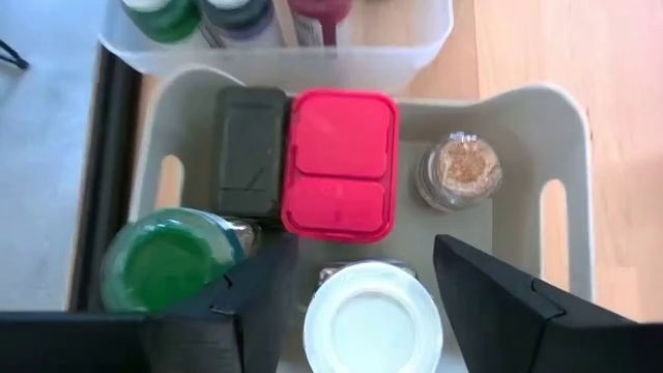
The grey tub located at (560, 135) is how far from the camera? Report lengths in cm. ~15.3 cm
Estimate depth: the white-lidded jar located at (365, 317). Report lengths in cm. ~10.7 cm
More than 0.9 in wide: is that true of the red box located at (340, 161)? Yes
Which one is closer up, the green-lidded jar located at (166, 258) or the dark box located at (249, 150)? The green-lidded jar
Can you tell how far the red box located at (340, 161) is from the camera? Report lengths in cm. ~14.2 cm
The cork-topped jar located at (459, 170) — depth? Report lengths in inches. ~6.5 in
